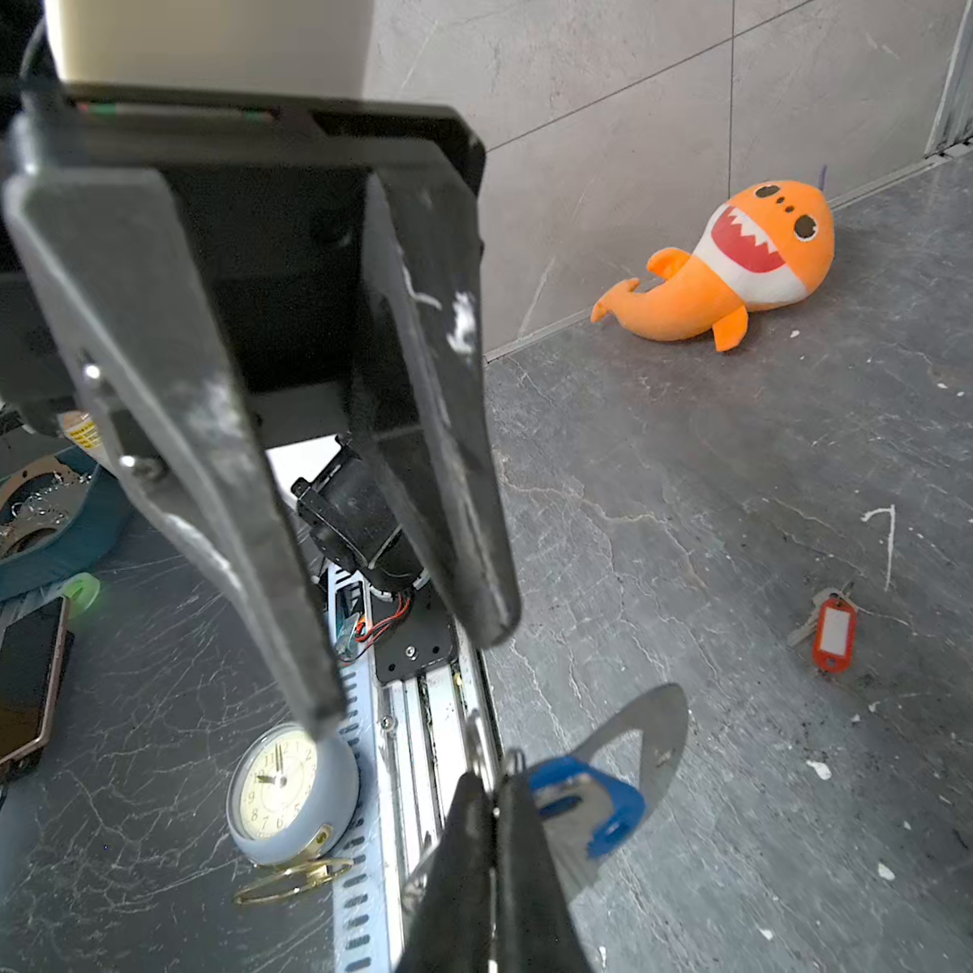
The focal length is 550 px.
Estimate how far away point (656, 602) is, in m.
0.424
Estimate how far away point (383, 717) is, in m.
0.435
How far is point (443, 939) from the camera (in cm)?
6.1
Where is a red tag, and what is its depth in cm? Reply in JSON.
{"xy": [836, 616], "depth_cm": 37.5}
